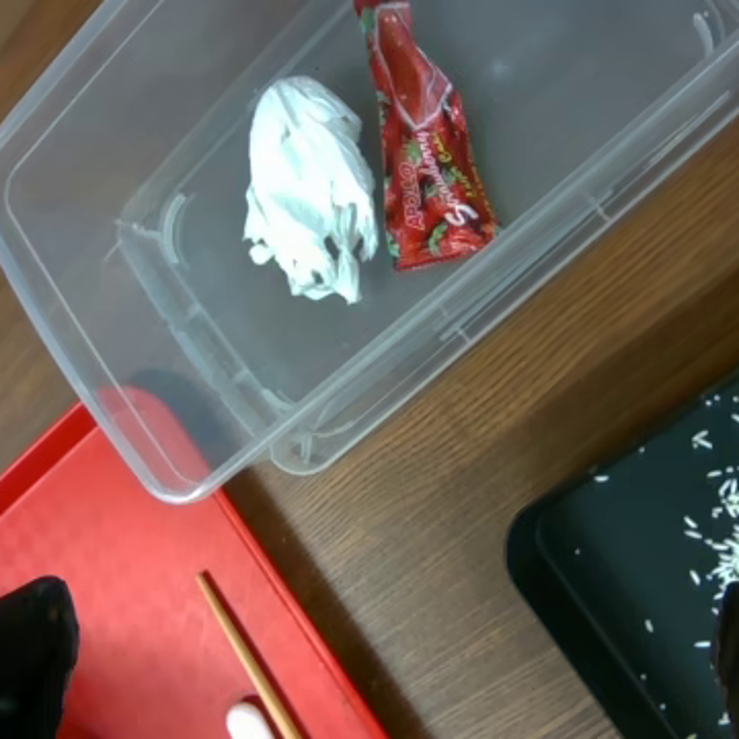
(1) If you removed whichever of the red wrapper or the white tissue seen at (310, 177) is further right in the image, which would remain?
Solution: the white tissue
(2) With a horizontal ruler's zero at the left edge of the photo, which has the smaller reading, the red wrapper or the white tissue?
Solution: the white tissue
